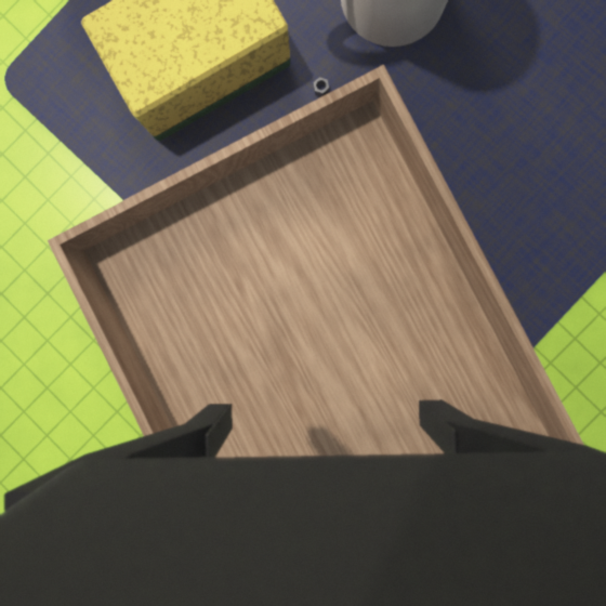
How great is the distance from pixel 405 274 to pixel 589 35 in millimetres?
207

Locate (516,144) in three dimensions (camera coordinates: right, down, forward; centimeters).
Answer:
(14.6, -10.8, 23.3)

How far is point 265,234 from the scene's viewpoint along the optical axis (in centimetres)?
23.3

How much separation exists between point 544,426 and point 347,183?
20.9cm

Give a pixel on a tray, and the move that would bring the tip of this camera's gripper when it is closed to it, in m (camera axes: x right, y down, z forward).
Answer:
[307, 291], offset (-0.006, -0.055, 0.086)

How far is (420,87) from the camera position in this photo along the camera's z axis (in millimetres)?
235

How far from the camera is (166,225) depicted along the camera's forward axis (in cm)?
23.5

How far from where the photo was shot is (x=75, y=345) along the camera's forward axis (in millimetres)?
240

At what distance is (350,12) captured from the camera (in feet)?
0.751

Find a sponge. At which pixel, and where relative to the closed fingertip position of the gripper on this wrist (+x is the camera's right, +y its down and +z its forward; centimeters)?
[187,54], offset (-7.9, -19.7, 6.0)

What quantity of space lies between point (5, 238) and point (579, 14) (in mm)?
428

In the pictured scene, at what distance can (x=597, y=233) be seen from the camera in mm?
231

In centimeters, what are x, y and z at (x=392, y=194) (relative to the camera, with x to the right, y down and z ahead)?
(6.1, -7.4, 23.2)

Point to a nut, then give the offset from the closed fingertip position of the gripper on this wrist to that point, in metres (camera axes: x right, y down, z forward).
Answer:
[324,83], offset (0.005, -0.198, 0.089)

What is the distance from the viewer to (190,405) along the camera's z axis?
233 millimetres

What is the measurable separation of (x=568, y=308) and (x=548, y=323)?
0.66 inches

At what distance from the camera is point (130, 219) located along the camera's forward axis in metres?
0.226
